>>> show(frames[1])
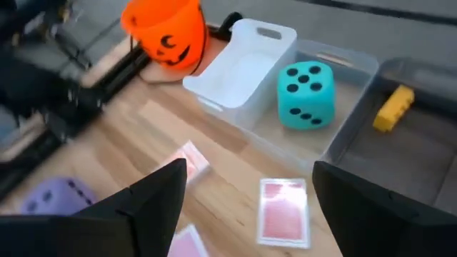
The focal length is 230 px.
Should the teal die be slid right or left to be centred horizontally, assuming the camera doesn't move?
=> left
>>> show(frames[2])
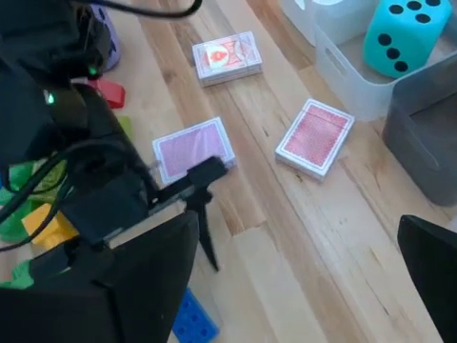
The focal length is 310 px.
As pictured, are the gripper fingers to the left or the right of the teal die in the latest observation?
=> left
